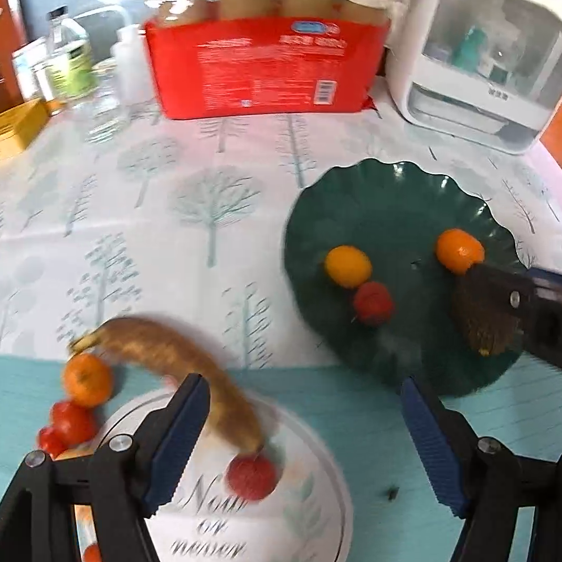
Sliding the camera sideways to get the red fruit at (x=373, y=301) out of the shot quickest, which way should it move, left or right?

left

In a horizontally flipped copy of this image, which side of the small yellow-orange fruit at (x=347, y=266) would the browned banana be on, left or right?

right

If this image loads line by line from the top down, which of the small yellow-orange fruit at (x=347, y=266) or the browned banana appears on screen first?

the small yellow-orange fruit

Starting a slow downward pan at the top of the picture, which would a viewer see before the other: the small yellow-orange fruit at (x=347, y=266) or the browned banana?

the small yellow-orange fruit

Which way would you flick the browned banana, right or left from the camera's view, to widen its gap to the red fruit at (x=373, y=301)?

left

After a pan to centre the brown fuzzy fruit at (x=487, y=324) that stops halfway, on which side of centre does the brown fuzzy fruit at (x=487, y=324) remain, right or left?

right

